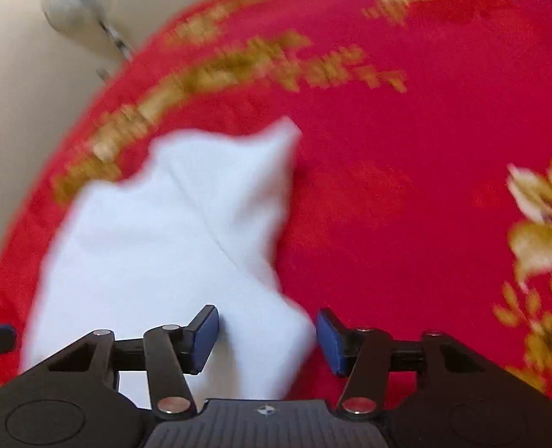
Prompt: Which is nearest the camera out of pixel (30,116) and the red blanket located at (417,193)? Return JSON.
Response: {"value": "red blanket located at (417,193)"}

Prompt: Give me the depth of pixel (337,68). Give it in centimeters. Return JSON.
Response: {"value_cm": 36.1}

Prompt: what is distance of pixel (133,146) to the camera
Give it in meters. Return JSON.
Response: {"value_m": 0.444}

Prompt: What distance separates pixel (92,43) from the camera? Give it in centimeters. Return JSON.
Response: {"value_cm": 159.8}

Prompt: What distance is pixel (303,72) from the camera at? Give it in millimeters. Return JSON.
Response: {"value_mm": 381}

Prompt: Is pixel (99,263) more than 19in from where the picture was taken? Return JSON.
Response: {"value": false}

